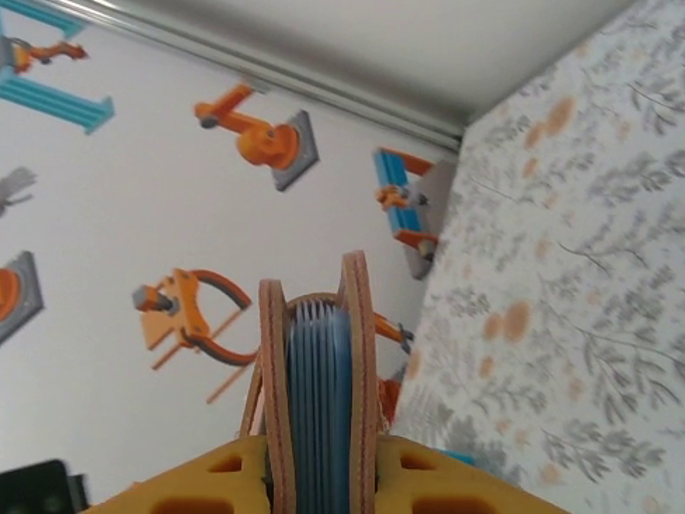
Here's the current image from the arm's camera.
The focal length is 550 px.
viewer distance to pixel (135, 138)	74 cm
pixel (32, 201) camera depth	70 cm
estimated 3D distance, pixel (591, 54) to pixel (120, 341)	62 cm
